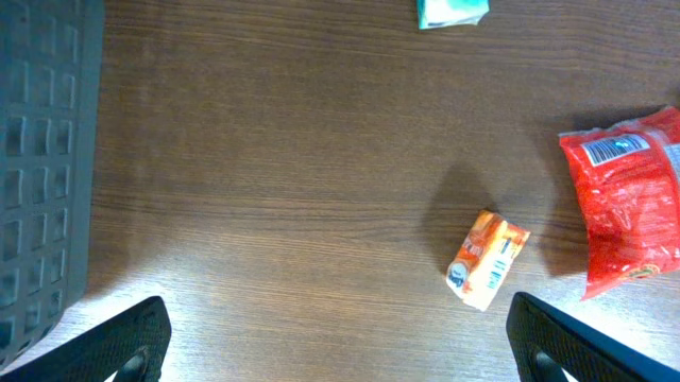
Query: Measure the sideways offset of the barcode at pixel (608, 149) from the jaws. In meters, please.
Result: right by 0.217m
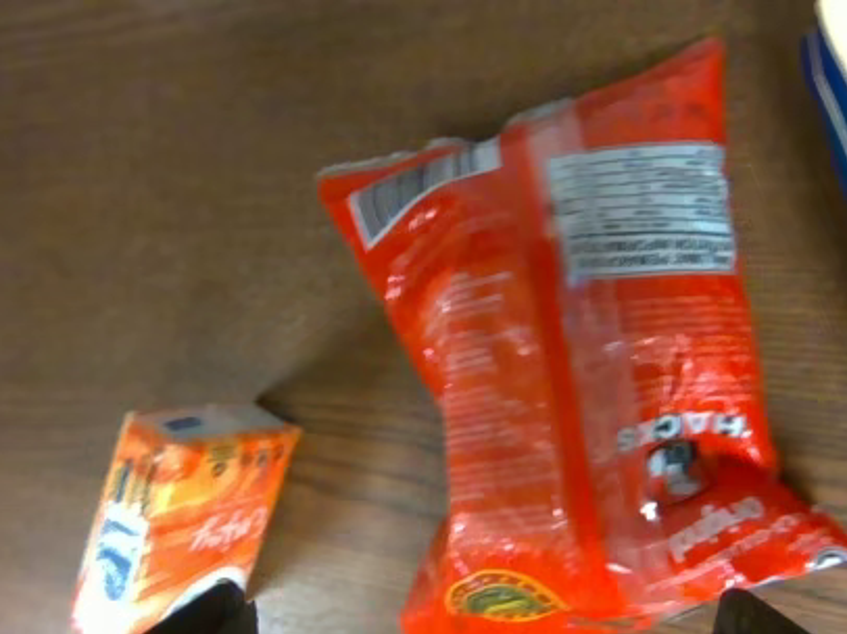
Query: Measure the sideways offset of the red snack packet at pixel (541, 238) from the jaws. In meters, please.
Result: right by 0.014m
